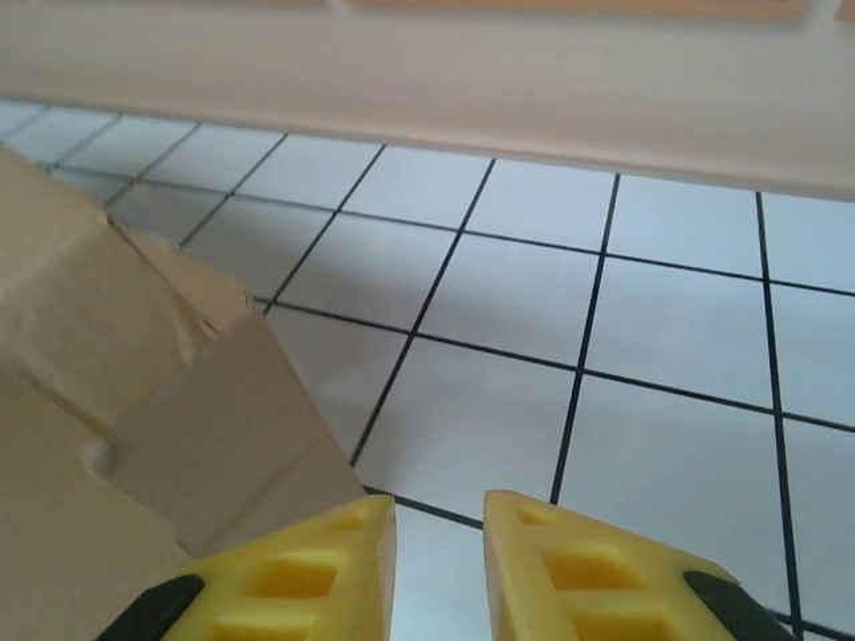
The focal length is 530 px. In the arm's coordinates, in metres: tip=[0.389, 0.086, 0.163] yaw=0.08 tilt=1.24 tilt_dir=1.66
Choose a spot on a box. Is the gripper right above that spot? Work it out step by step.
Box: pixel (164, 434)
Spot straight below the gripper: below the picture
Error right in the picture ≈ -0.074 m
Error up in the picture ≈ 0.038 m
Picture right, in the arm's axes = (cos(yaw), sin(yaw)) = (cos(0.08), sin(0.08)) = (0.997, 0.080)
Picture up, in the arm's axes = (-sin(yaw), cos(yaw)) = (-0.080, 0.997)
Move = error right × picture right + error up × picture up = -0.074 × (0.997, 0.080) + 0.038 × (-0.080, 0.997) = (-0.077, 0.032) m
Target = tip + move = (0.389, 0.086) + (-0.077, 0.032) = (0.312, 0.118) m
Length of the move = √((-0.077)² + 0.032²) = 0.083 m
Lined up (within 0.02 m)? 0.083 ≥ 0.02, so no
